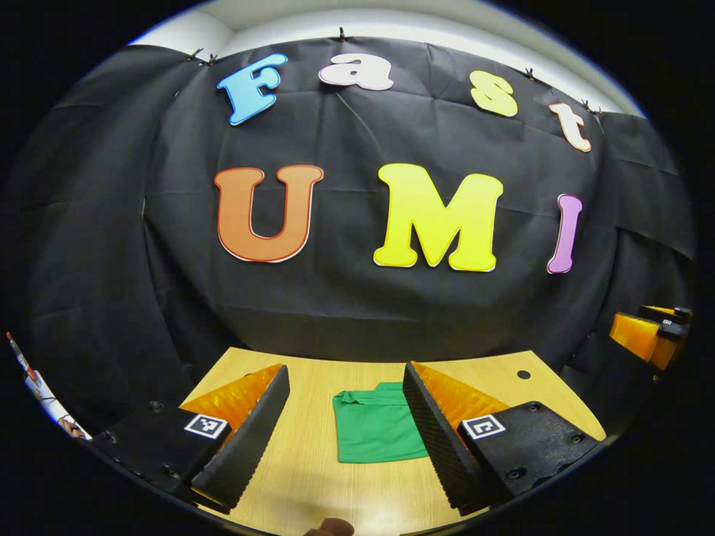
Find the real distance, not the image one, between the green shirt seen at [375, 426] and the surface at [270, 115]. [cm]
About 84.3 centimeters.
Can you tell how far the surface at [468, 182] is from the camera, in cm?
About 49.1 centimeters.
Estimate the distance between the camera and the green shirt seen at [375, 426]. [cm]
About 41.5 centimeters.
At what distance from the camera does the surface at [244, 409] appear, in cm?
About 8.0 centimeters.
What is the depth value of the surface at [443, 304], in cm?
About 57.5 centimeters.
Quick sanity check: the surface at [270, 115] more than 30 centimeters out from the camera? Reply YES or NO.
YES.
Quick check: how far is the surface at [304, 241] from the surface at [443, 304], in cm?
About 38.6 centimeters.
